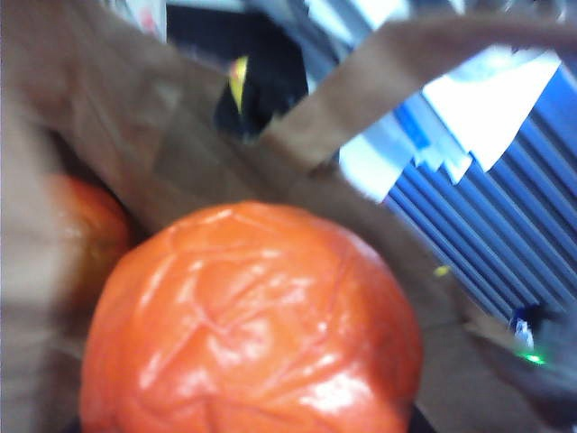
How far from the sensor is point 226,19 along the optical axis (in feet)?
1.549

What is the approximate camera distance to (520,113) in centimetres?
48.4

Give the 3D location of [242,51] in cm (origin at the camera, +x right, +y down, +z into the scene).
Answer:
(-6.1, -19.0, 47.2)

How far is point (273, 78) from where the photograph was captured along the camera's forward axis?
480mm

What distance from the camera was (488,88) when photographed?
18.13 inches

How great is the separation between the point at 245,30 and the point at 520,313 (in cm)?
43.6

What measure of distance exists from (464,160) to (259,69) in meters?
0.265

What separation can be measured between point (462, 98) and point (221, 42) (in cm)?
27.4

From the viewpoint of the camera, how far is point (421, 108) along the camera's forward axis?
1.526 feet

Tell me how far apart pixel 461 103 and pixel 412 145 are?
0.091 metres

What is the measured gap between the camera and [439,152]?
510mm

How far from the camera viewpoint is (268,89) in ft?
1.498

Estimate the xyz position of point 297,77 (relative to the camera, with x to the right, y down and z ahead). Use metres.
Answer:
(0.001, -0.170, 0.496)

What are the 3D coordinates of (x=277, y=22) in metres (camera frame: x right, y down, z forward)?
(-0.023, -0.235, 0.495)

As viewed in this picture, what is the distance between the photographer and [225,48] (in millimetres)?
464

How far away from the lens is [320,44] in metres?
0.501
